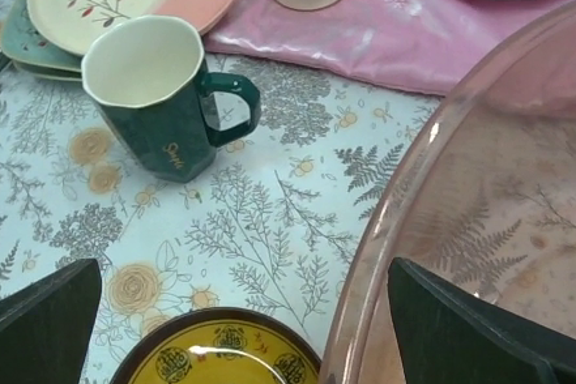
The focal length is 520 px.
Horizontally, is the mug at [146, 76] to the left or right of the gripper in the frame?
[1] left
[2] right
Answer: 1
Would a 30 cm advance along the gripper axis move the fingertips beyond the level of the mug?
[1] Yes
[2] No
Answer: 1
